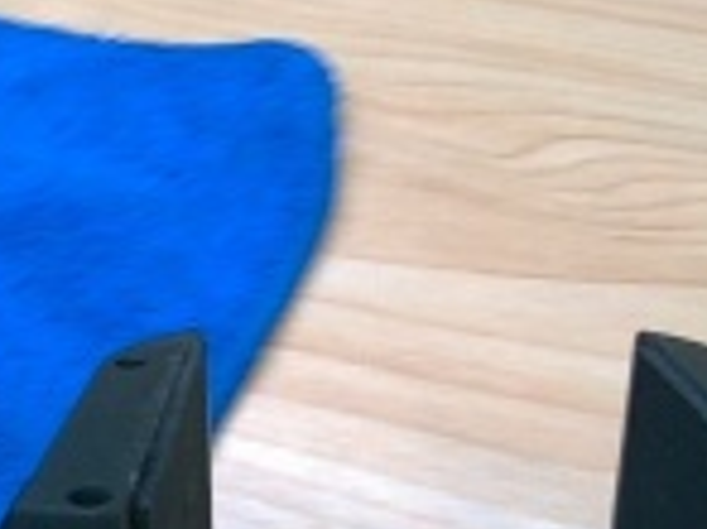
distance from the surface at x=367, y=377 to the surface at x=228, y=483 (centimetres)? Round it.
Answer:
3
depth of the surface at x=632, y=295
Give it in centimetres. Round it.
Answer:
17
If I'm looking through this camera, how far away is the surface at x=589, y=88 (centimetres)? Round it.
Answer:
22
Could you estimate how far the surface at x=329, y=199 is from the camera (centimetres)? Round it.
Answer:
18
Looking at this photo, what's the depth of the surface at x=7, y=31 (centimetres)? Round it.
Answer:
22
